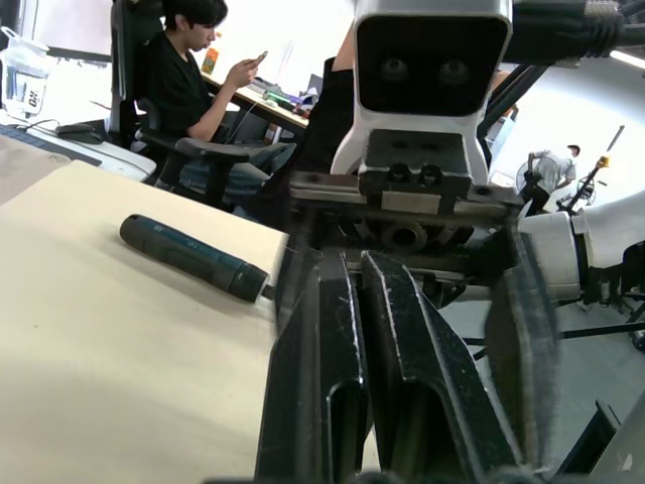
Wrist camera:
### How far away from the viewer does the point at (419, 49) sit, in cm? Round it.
12 cm from the camera.

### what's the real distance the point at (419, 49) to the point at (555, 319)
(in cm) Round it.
It comes to 9 cm.

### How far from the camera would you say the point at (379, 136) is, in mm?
138 mm from the camera.

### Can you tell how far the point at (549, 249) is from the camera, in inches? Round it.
The depth is 11 in.

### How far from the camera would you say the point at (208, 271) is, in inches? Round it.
Estimated at 17 in.

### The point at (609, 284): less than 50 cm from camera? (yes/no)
yes

